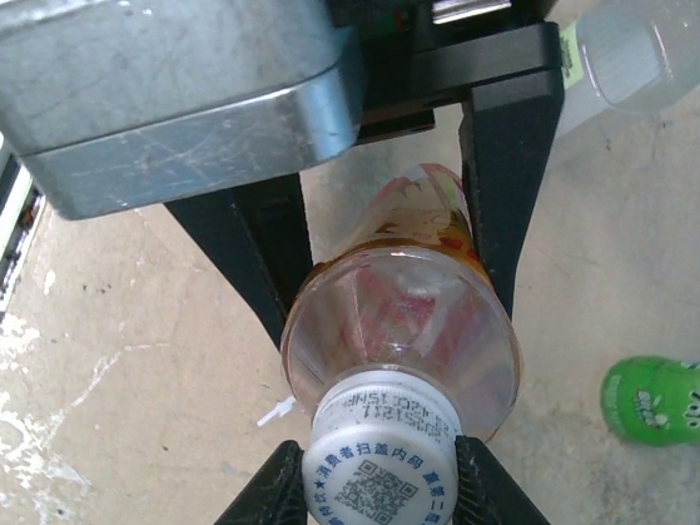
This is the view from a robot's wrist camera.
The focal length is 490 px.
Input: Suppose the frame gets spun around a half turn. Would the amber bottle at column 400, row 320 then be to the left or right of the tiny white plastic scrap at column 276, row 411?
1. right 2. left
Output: 2
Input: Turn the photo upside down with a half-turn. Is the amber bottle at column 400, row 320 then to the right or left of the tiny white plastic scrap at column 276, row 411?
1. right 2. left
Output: 2
